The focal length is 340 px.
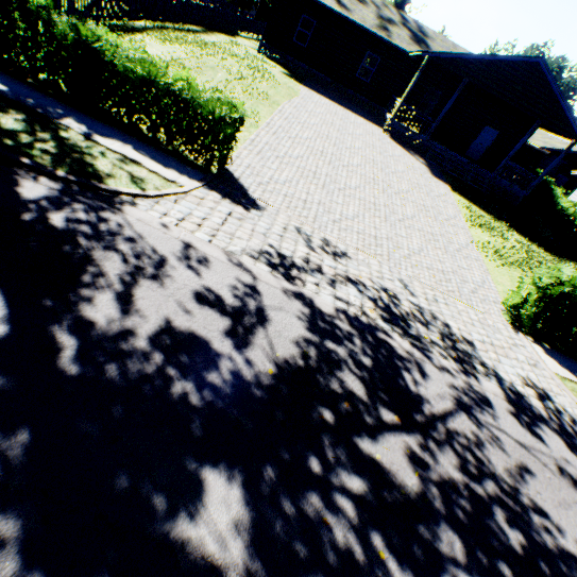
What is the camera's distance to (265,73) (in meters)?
18.8

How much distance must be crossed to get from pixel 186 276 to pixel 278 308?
174 cm

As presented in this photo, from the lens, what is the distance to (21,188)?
18.3 ft

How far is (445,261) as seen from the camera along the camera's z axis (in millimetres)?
11929

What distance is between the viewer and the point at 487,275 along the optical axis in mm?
12636

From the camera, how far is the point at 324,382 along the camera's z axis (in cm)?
540

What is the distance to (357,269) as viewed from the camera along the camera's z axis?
881 centimetres

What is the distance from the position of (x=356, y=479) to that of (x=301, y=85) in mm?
22964

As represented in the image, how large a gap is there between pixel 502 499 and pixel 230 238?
21.2 ft

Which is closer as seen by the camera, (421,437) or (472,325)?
(421,437)

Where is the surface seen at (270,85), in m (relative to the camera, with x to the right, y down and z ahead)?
(-0.99, -10.68, 17.88)

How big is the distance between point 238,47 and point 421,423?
22649 mm

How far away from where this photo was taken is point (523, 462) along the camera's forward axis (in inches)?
241

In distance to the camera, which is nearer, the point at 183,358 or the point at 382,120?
the point at 183,358

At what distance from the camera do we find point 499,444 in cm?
619

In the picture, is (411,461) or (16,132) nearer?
(411,461)

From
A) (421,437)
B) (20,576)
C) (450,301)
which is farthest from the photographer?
(450,301)

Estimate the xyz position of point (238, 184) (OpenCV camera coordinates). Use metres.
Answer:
(-1.43, -2.95, 9.56)

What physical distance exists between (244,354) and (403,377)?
10.3ft

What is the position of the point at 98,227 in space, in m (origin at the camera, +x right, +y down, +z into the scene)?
(-3.27, -1.04, 5.68)

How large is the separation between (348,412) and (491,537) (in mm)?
2381

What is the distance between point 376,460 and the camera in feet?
15.6

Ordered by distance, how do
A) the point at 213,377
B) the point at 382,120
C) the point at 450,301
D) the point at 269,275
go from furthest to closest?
1. the point at 382,120
2. the point at 450,301
3. the point at 269,275
4. the point at 213,377
